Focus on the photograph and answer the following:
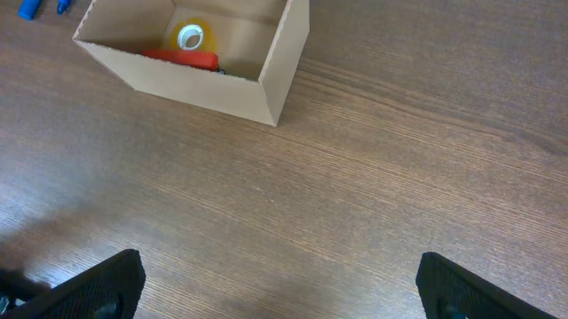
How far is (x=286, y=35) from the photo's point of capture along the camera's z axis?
262mm

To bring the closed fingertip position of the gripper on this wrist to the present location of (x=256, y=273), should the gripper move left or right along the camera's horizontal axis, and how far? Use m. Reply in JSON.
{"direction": "left", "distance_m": 0.025}

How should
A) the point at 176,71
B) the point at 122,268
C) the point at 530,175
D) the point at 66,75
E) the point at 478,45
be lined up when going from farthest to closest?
the point at 66,75, the point at 478,45, the point at 530,175, the point at 176,71, the point at 122,268

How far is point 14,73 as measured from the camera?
0.393 metres

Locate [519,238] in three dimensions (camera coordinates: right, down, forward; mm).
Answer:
(231, 78, 277)

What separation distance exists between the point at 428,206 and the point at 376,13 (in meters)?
0.239

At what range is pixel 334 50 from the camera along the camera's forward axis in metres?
0.349

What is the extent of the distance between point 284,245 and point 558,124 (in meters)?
0.314

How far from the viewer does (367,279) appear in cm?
28.4

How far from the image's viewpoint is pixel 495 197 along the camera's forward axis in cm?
28.8

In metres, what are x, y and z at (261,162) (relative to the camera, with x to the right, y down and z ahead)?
(-0.023, 0.005, 0.325)

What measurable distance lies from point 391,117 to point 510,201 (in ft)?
0.471

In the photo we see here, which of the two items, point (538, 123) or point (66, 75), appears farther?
point (66, 75)

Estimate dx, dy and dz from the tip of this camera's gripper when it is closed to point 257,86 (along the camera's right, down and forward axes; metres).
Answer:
(-0.020, -0.095, 0.147)

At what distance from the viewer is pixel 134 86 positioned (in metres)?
0.352

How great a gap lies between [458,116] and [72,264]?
1.508 feet

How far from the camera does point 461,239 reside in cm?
28.3

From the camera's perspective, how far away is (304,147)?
0.323m

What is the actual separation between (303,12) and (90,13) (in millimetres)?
206

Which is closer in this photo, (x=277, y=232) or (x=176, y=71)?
(x=176, y=71)

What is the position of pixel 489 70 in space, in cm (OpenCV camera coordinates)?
(23.5, -9.9, 32.2)

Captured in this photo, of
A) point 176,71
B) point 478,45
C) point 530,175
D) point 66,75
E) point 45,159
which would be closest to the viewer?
point 176,71

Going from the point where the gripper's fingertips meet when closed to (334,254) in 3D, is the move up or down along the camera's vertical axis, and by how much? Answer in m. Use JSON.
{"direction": "down", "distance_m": 0.063}

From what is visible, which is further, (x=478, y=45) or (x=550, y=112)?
(x=478, y=45)

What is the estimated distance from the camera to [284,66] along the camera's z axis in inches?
11.29

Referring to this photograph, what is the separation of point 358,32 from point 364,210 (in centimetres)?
21.6

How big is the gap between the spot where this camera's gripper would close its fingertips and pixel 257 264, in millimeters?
219
